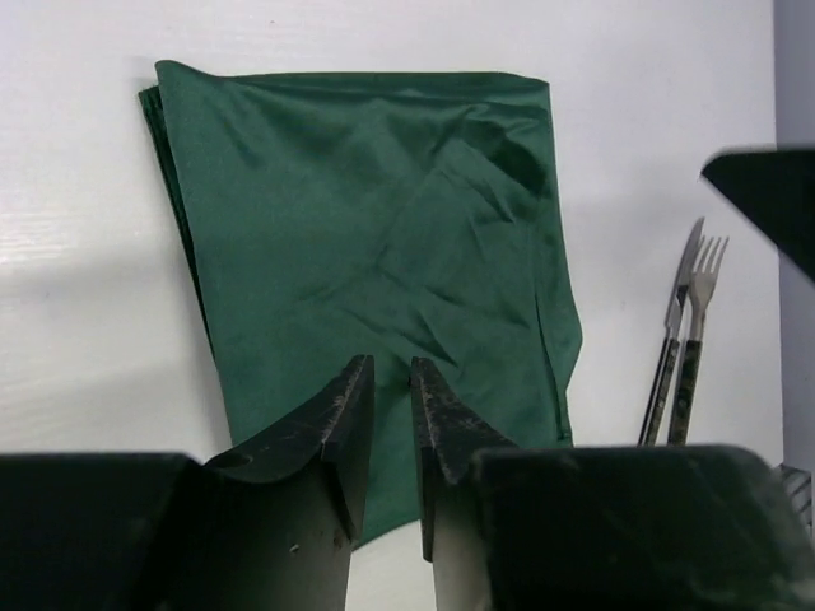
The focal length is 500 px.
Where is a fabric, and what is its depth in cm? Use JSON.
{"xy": [363, 213], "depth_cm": 27.1}
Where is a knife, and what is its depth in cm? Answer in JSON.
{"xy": [669, 353], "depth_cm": 42.8}
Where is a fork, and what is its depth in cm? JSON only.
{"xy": [711, 253], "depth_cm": 44.8}
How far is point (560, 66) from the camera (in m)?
0.349
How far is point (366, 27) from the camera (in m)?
0.268
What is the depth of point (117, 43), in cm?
20.7
